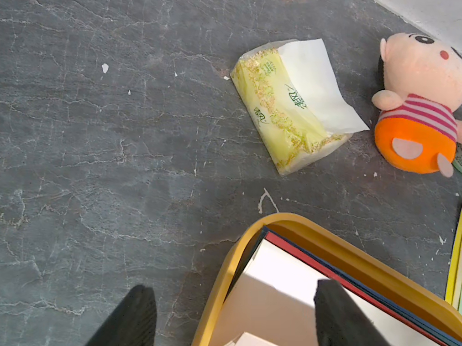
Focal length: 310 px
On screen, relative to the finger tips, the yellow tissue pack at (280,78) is higher.
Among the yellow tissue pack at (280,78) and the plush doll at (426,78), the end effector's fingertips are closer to the yellow tissue pack.
